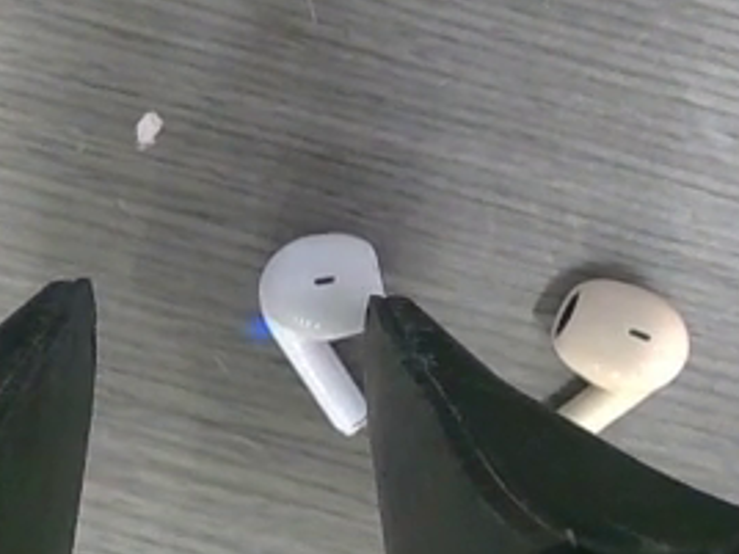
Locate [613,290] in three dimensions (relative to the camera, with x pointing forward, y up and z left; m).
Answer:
(0.156, -0.002, -0.034)

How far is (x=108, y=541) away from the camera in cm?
17.3

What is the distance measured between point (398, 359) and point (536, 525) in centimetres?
4.7

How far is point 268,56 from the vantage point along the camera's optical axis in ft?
0.495

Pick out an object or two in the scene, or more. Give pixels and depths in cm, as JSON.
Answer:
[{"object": "small white plastic earbud", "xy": [318, 301], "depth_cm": 14.9}]

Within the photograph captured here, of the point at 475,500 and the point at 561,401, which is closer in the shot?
the point at 475,500

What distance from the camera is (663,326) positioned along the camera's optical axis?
153 millimetres

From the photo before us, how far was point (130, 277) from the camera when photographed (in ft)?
0.524

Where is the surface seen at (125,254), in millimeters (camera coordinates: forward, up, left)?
(159, 3, 36)

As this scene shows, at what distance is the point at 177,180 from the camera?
0.156 metres

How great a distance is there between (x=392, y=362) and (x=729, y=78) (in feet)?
0.222

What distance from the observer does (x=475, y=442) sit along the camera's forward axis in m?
0.094

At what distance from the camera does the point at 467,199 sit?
0.158m

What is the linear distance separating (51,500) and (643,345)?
8.1cm

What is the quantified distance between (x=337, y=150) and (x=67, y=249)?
4.3 centimetres

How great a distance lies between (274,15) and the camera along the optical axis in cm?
14.9

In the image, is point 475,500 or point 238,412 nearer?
point 475,500
